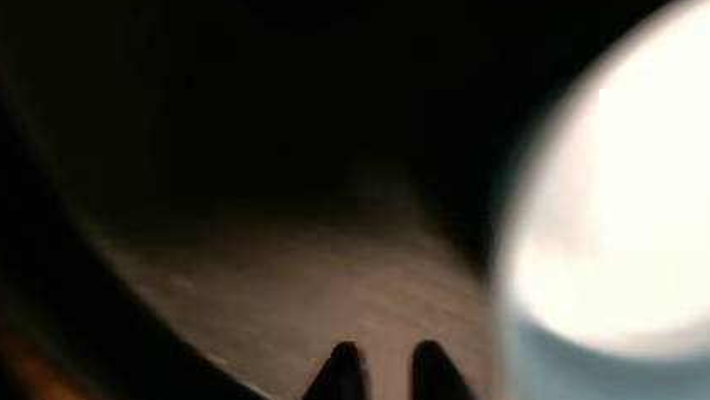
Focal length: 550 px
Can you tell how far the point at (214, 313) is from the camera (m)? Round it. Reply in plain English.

The camera is 0.14 m from the point at (214, 313).

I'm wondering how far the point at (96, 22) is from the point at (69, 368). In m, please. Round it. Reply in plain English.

I get 0.08 m.

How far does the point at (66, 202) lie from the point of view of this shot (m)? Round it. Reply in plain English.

It's 0.14 m away.

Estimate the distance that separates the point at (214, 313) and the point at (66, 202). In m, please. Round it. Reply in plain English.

That's roughly 0.04 m.

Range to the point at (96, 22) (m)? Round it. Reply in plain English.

0.13 m or so.

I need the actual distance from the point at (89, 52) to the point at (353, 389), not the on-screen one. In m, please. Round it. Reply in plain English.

Approximately 0.10 m.

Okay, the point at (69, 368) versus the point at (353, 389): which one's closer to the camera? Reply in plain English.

It's the point at (353, 389).

